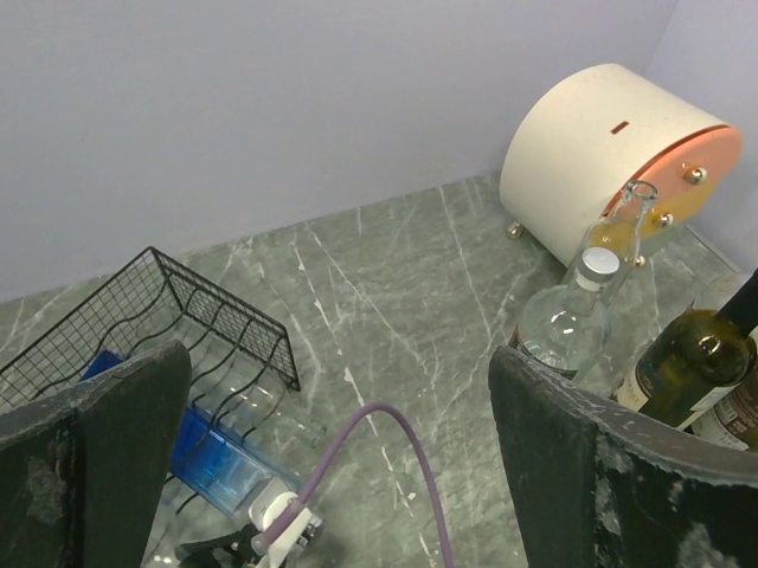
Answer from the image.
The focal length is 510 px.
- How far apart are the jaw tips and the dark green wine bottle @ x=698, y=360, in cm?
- about 43.1 centimetres
